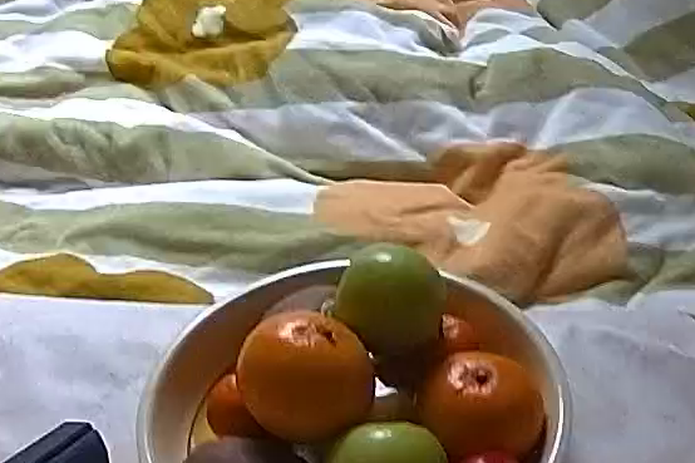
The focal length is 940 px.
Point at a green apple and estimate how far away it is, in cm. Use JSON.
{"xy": [390, 296], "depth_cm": 42.5}
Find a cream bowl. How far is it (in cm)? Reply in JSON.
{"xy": [156, 432], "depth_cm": 41.7}
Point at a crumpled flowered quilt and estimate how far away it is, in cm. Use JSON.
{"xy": [200, 118], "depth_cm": 100.8}
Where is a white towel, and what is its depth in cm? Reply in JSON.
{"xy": [651, 444], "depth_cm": 43.4}
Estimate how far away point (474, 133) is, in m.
0.947
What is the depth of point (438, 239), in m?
0.830
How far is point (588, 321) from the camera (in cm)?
50.7
